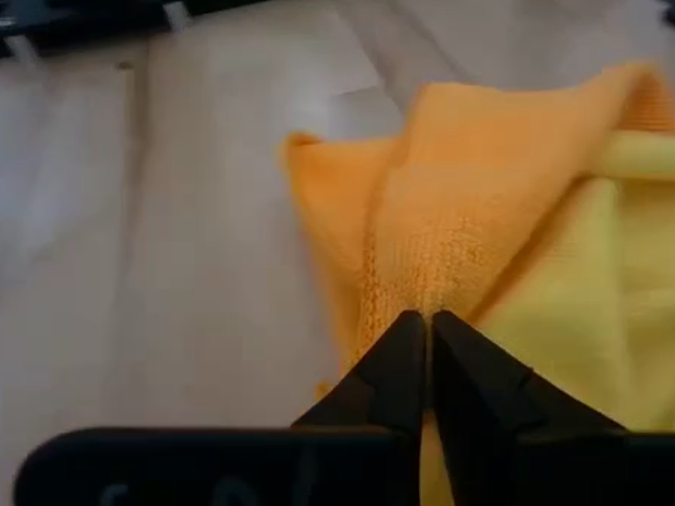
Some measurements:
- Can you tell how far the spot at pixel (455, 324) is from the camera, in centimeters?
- Depth: 9.3 cm.
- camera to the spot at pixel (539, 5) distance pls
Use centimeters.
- Roughly 31.0 cm.
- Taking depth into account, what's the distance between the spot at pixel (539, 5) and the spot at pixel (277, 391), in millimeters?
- approx 303 mm
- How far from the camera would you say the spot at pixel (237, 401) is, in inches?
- Around 6.0 in.
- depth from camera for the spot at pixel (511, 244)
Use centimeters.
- Its depth is about 12.1 cm.
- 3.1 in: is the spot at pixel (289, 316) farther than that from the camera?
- yes
